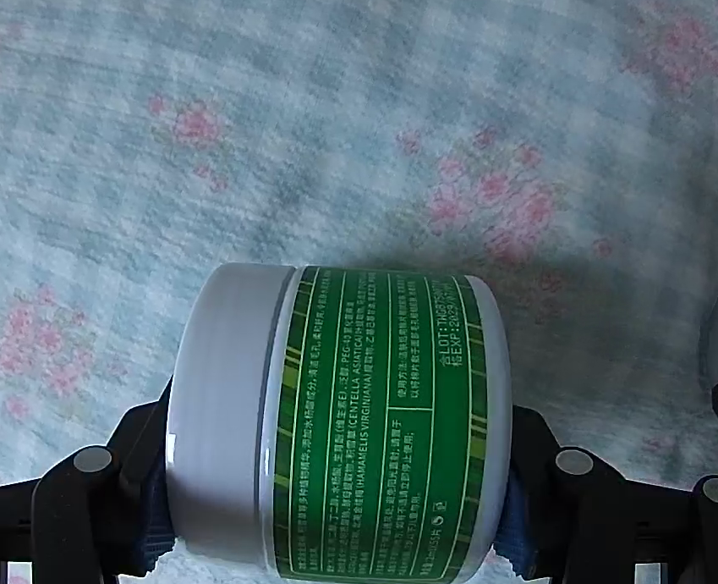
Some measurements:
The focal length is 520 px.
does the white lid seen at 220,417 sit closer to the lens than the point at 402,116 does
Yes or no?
yes

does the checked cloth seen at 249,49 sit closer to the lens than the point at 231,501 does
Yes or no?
no

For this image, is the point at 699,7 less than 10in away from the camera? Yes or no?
yes

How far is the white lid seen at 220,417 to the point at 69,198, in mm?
Around 111mm, point to point.

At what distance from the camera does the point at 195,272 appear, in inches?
The camera is 5.9in from the point at 195,272.

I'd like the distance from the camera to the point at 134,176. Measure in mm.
About 149mm.

